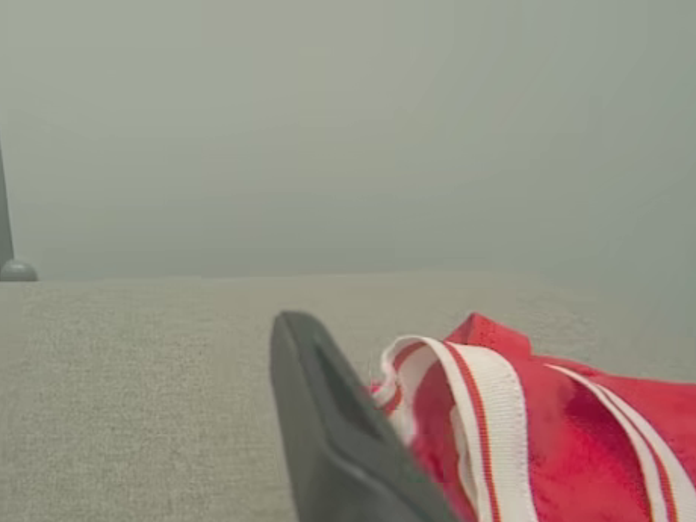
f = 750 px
More than 0.2 m between the camera and the point at (106, 369)? Answer yes or no.

yes

Which one is more in the foreground, the point at (428, 294) or the point at (26, 292)?

the point at (26, 292)

Estimate the distance that separates the point at (382, 177) and the point at (409, 102). Round it.

0.08 m

From the camera, how far is the point at (382, 177)? Round it.

0.79 m

Range to the point at (494, 460)? Round it.

0.24 m

In the actual world, the point at (428, 294) is how far from the point at (106, 369)? Round it.

0.22 m

Tell me the distance from the viewpoint to the point at (409, 102). Round it.

0.76 m

How far are the point at (494, 460) and the point at (209, 254) from each other? Round it.

0.58 m

